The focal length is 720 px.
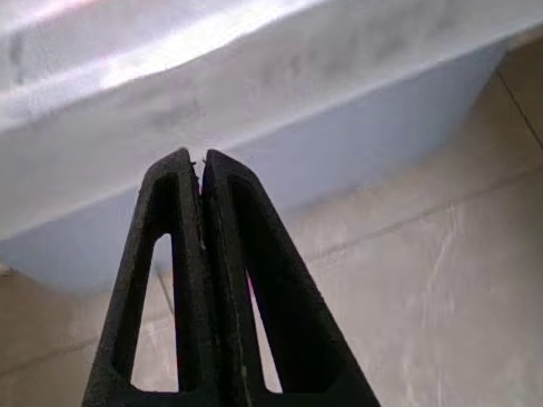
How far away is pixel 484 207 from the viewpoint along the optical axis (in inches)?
45.09

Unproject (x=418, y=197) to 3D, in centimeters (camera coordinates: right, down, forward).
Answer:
(21.5, -1.0, 114.9)

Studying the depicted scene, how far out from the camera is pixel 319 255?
1.12 m

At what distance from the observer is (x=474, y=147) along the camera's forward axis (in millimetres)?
1172

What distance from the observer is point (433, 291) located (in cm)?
111.1

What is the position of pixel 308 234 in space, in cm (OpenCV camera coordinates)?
(5.1, 4.6, 112.8)

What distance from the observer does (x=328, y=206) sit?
3.756 ft

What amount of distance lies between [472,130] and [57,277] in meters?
0.67

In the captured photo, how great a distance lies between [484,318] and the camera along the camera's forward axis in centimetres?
109.9

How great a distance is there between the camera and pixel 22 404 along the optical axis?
1059mm

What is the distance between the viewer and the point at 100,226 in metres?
0.81

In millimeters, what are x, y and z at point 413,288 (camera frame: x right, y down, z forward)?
(200, 124, 1111)

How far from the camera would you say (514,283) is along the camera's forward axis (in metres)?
1.11
